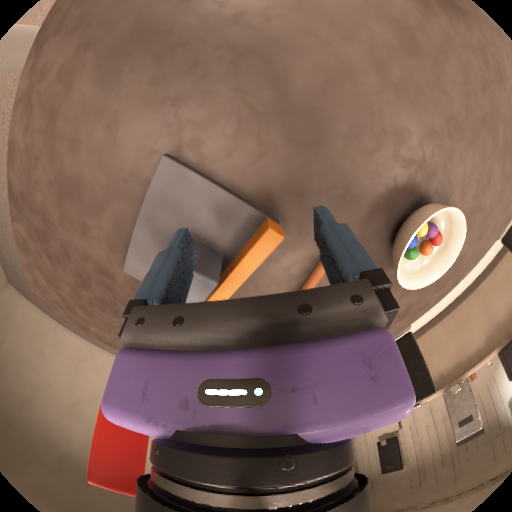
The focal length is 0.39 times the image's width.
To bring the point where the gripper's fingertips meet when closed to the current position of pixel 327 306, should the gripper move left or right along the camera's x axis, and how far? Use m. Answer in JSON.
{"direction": "right", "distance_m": 0.026}

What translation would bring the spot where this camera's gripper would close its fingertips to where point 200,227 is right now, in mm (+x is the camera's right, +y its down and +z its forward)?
(-56, -12, 56)

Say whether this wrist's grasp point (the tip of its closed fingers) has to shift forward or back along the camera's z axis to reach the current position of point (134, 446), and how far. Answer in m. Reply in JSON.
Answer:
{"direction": "back", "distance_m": 0.089}

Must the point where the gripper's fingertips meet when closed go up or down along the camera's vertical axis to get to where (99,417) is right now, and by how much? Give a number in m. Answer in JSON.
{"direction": "down", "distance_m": 0.111}

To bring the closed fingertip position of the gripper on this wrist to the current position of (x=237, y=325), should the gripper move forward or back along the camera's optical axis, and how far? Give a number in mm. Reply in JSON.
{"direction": "back", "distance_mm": 92}

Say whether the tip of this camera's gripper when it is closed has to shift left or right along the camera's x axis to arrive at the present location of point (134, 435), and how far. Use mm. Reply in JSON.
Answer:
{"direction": "left", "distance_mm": 68}

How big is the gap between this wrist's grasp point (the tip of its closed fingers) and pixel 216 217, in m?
0.065

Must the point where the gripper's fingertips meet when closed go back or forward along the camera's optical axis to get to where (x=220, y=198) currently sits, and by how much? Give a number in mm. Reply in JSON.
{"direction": "forward", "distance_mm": 37}

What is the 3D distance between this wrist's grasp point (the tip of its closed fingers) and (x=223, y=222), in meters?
0.063

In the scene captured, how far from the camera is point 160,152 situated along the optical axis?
16.7 centimetres

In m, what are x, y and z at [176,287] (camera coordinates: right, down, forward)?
(-0.049, 0.019, 0.116)

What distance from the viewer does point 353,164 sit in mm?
177

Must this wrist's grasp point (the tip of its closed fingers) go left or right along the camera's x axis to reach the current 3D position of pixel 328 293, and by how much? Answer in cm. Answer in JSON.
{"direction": "right", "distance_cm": 2.7}

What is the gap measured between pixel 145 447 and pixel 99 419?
0.103ft

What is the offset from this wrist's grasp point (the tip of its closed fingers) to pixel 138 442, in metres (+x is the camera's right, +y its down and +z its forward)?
(-0.065, 0.127, -0.086)

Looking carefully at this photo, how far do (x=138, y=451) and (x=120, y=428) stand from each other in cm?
1.7

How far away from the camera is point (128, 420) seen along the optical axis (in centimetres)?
3.6

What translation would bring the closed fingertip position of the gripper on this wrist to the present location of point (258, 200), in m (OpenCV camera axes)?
(0.006, -0.039, 0.051)

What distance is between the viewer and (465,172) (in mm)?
160
